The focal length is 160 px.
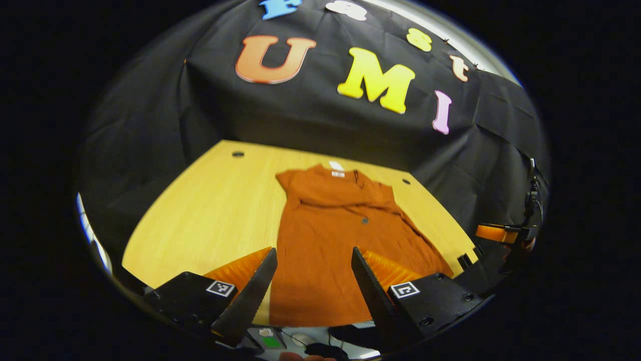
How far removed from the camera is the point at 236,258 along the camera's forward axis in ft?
0.751

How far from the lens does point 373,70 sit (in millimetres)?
528

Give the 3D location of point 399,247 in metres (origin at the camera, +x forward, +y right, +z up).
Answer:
(0.338, 0.202, -0.182)

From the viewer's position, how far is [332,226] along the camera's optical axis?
35.8cm

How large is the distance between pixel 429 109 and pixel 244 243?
1051mm

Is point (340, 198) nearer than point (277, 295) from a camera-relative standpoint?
No

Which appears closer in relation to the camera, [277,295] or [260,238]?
[277,295]

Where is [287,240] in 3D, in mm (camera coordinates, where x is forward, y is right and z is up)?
(296, -64, -129)

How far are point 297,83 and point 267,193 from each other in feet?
1.702

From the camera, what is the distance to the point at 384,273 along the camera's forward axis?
0.092 meters

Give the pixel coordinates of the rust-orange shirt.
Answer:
(335, 235)

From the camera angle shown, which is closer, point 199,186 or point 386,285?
point 386,285

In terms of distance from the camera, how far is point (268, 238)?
0.292 m

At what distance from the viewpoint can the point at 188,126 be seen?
52.3 cm

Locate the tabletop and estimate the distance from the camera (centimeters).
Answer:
(216, 211), 30.8 centimeters

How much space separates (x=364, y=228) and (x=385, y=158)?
1.955ft

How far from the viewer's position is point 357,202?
0.446 meters

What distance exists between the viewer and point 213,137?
63.5 centimetres

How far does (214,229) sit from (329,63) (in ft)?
2.527
